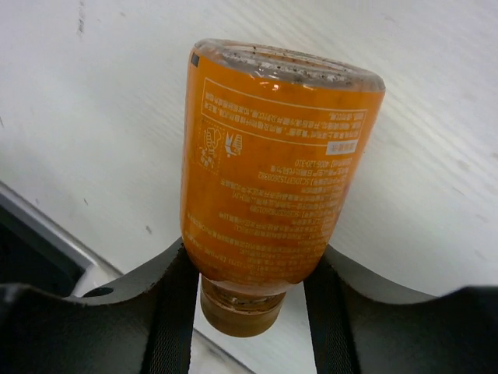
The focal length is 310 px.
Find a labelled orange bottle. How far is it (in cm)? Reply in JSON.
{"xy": [278, 120], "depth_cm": 7.6}
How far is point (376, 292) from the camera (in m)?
0.071
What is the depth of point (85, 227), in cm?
20.1
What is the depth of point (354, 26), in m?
0.153
